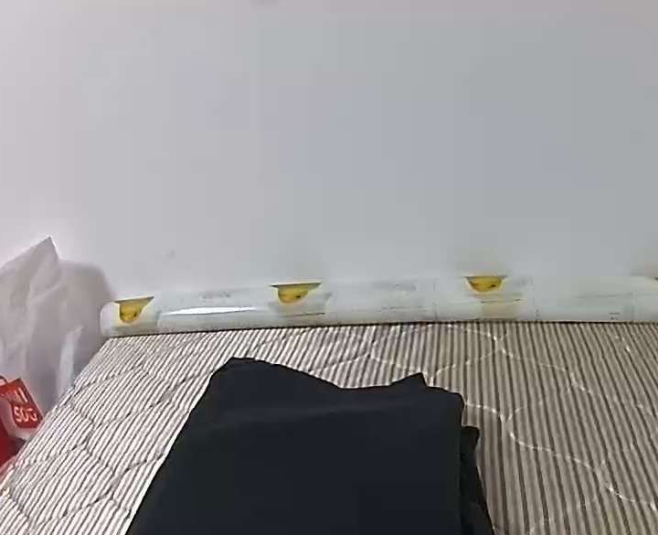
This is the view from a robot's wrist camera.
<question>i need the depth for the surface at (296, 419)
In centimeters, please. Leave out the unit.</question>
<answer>52.5</answer>
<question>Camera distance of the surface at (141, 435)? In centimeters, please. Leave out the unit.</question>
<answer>59.1</answer>
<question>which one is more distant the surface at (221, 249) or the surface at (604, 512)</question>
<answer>surface at (221, 249)</answer>
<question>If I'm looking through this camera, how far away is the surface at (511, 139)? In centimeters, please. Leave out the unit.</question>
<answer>69.8</answer>
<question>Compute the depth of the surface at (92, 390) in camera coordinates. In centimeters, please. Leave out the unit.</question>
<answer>69.6</answer>
